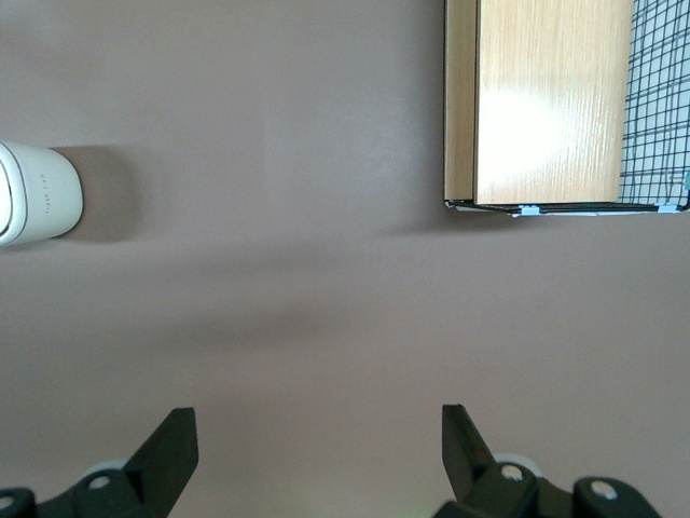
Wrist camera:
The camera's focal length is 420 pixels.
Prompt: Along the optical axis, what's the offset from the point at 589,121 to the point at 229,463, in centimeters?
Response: roughly 24.1 centimeters

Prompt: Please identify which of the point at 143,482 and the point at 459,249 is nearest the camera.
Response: the point at 143,482

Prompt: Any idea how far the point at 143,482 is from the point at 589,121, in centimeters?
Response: roughly 48.2 centimeters

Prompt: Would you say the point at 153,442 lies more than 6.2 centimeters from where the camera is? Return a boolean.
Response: true

